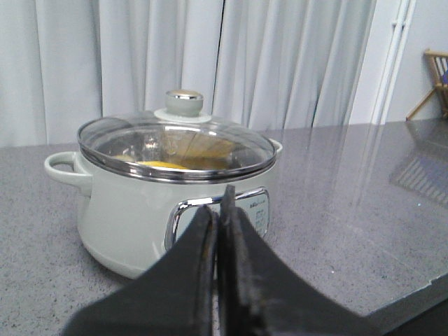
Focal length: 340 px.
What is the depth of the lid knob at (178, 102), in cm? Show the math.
Actual size ≈ 4.5 cm
Edges: (165, 101), (202, 105)
Apparent size = √((202 − 165)² + (105 − 101)²) = 37 px
Distance = focal length × actual size / apparent size = 340 × 4.5 / 37 = 41.4 cm
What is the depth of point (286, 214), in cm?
56.4
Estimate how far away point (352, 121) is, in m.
1.235
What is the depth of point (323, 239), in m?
0.504
